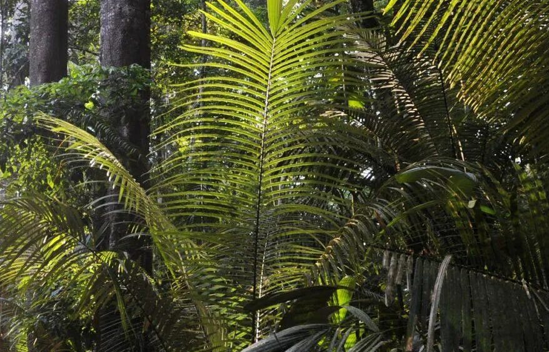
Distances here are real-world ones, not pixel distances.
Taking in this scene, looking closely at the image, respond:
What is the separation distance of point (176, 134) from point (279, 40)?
0.97m

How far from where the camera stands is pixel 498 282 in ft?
8.28

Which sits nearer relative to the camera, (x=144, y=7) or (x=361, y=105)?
(x=361, y=105)

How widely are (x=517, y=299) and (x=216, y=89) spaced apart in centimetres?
150

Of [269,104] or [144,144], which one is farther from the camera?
[144,144]

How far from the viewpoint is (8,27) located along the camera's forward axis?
13.8 m

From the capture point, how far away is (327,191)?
3.82 meters

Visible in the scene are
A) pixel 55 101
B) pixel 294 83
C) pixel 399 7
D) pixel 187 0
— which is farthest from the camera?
pixel 187 0

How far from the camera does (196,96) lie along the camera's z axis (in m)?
3.59

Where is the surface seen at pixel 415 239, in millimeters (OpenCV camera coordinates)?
(546, 253, 3369)

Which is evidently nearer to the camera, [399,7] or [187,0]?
[399,7]

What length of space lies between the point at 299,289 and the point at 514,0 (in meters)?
1.37

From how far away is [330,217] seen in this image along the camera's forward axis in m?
3.24

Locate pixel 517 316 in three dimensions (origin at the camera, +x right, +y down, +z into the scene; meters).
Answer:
(0.66, 0.39, 2.41)

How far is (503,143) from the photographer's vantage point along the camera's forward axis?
3.59 m

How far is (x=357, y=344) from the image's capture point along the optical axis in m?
2.56

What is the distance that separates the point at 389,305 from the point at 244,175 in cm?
94

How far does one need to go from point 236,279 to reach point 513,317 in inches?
51.4

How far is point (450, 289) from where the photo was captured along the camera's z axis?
2.38m

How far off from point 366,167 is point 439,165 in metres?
1.38

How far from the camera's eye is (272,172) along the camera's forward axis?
3337mm

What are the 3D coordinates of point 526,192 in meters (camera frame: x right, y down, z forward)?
(0.88, 0.06, 3.11)

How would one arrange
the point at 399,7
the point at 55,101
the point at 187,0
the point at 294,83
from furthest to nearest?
the point at 187,0 > the point at 55,101 > the point at 399,7 > the point at 294,83
